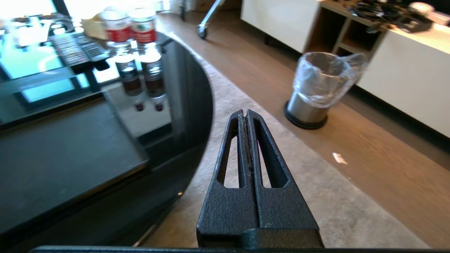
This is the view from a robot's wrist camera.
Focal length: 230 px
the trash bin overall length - 36.6 cm
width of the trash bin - 22.8 cm
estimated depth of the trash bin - 93.4 cm
